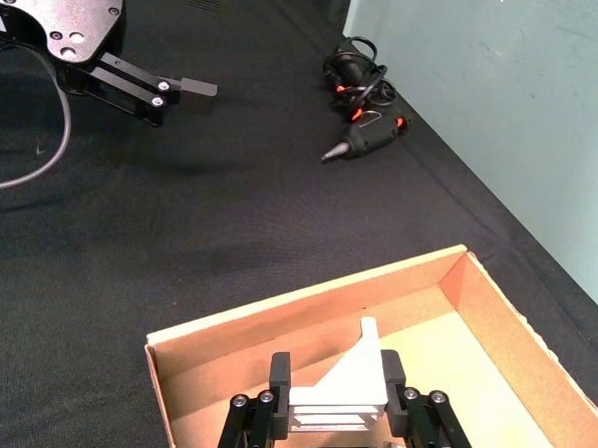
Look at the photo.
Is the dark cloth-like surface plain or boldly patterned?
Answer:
It is plain, with no bold pattern on it.
Let me know the depth of the surface at (444, 347). Answer in centimetres. Number only.
Answer:
25.0
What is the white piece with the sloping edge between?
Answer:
The two black gripper fingers
Figure out whether the surface at (96, 113) or the surface at (153, 71) is nearer the camera.
Answer:
surface at (96, 113)
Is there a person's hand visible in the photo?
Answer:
No, there is no person's hand in view.
how far away is the surface at (572, 61) from the camera in this shot
Answer in centimetres. Number only.
Answer:
51.9
Which is closer: the surface at (419, 446), the spot at pixel (338, 388)?
Answer:
surface at (419, 446)
